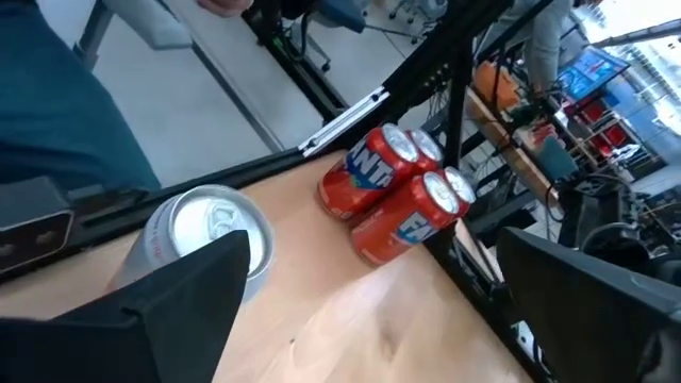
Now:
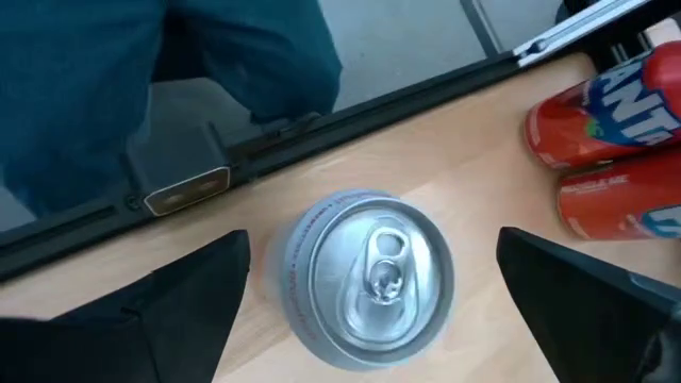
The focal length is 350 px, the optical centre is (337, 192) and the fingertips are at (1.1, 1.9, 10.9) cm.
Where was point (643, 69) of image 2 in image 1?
[367, 142]
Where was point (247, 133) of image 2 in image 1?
[88, 190]
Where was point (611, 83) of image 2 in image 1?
[355, 153]
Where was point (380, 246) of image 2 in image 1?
[217, 215]
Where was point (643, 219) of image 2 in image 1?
[397, 232]
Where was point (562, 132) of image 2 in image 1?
[340, 189]
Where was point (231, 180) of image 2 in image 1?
[69, 235]
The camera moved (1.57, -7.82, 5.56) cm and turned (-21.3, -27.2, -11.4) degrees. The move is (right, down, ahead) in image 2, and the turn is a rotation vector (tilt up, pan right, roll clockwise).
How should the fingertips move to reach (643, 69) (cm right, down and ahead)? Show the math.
Match in image 1: (367, 142)
Lens distortion: small
Without the rotation = (367, 142) rotated by (21.3, 27.2, 11.4) degrees = (608, -3)
Disparity in y = -3 - 69 = -72 px
Pixels from centre = -3 - 192 = -195 px
Depth = (focal length · move down - pixels from centre · move ahead) / disparity = (350 · (-7.82) - (-195) · 5.56) / (-72) = (-2737 - (-1084.2)) / (-72) = -1652.8 / (-72) = 23.0 cm
Right of the camera ≈ 20.4 cm
Down from the camera ≈ -8.2 cm
From the fingertips = (right, down, depth) - fingertips = (20.4, -8.2, 23.0) - (1.1, 1.9, 10.9) = (19.3, -10.1, 12.1) cm
If I closed now, would that point be between the fingertips? no
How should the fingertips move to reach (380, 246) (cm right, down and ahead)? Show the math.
Match in image 1: (217, 215)
Lens distortion: small
Without the rotation = (217, 215) rotated by (21.3, 27.2, 11.4) degrees = (398, 74)
Disparity in y = 74 - 246 = -172 px
Pixels from centre = 74 - 192 = -118 px
Depth = (focal length · move down - pixels from centre · move ahead) / disparity = (350 · (-7.82) - (-118) · 5.56) / (-172) = (-2737 - (-656.08)) / (-172) = -2080.92 / (-172) = 12.1 cm
Right of the camera = (x - centre x) · depth / focal length = (380 - 337) · 12.1 / 350 = 1.5 cm
Down from the camera = (y - centre y) · depth / focal length = (246 - 192) · 12.1 / 350 = 1.9 cm
From the fingertips = (right, down, depth) - fingertips = (1.5, 1.9, 12.1) - (1.1, 1.9, 10.9) = (0.4, 0.0, 1.2) cm
If I closed now, would that point be between the fingertips? maybe
